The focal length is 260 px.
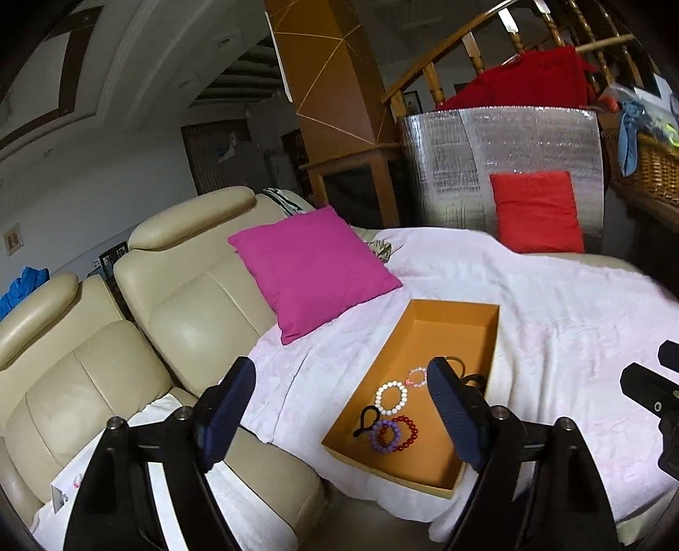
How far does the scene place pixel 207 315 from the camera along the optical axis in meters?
0.642

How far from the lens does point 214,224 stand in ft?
2.714

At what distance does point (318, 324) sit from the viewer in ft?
2.250

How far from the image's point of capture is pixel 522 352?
403 mm

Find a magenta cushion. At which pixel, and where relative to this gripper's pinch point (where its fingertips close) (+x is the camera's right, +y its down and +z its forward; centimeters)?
[311, 265], offset (-7.6, -10.4, 58.5)

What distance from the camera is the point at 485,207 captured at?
3.519 ft

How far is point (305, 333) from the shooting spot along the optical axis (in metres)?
0.675

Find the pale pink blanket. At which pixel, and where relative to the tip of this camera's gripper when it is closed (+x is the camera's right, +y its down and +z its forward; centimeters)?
[552, 305], offset (51.5, 0.1, 34.2)

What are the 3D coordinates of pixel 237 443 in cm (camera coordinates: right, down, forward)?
(-20.2, 30.3, 42.7)

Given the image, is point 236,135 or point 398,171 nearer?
point 398,171

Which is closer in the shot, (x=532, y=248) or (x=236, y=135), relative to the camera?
(x=532, y=248)

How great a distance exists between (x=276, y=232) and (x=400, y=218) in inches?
26.44

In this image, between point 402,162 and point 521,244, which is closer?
point 521,244

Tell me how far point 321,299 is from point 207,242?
450 millimetres

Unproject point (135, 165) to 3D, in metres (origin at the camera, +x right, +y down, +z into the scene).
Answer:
(-3.161, -1.949, 2.760)

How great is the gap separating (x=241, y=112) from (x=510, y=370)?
5852 millimetres

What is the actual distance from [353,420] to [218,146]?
5.105m

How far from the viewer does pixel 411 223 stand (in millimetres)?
1269

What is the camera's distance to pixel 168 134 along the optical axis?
10.224ft
